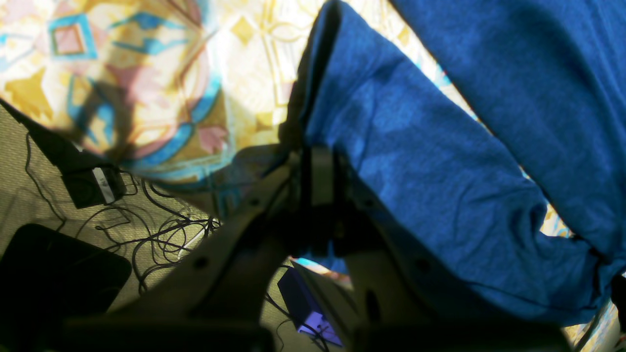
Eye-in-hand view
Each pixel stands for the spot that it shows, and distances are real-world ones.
point column 545, row 28 to point column 94, row 246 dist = 99.2 cm
measured depth of point column 566, row 200 = 21.0 cm
point column 545, row 28 z distance from camera = 15.4 cm
distance from camera to point column 94, row 246 = 73.2 cm
point column 98, row 177 distance from viewpoint = 67.0 cm
point column 499, row 152 depth from viewpoint = 16.2 cm
direct distance point column 98, row 177–point column 499, row 152 = 84.1 cm
